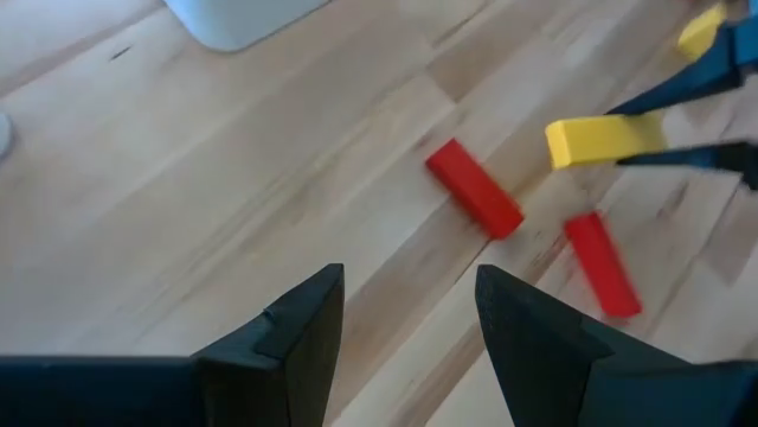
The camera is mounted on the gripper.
Prompt: If this photo were rotated 180 degrees, which side would the yellow block at pixel [588, 140] be on, left or right?
Response: left

Prompt: Which side of the red bar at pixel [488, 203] is its far side from the gripper, right or left, as the camera sees it?
Response: right

Prompt: To push the yellow block at pixel [588, 140] off the nearer of the photo's left and right edges, which side of it do I poke, right or left?
Response: left

Prompt: If a perception system reported the red bar's side relative to the gripper in the camera view with left and right swapped by a bug, which side would it report, right or left?
Response: left

